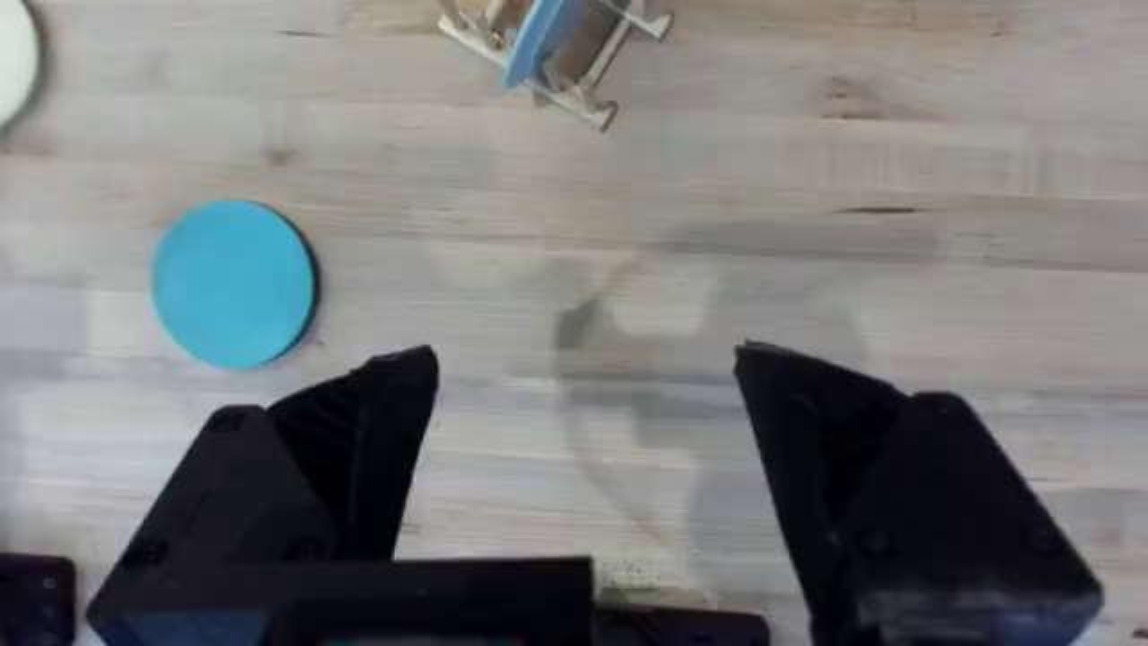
**What's the minimum gripper opening that fits around the turquoise plate at (235, 284)?
1) 17.5 cm
2) 12.1 cm**
2

**What depth does the camera see the turquoise plate at (235, 284) at?
1) 45.2 cm
2) 236.3 cm
3) 136.2 cm
4) 78.4 cm**
1

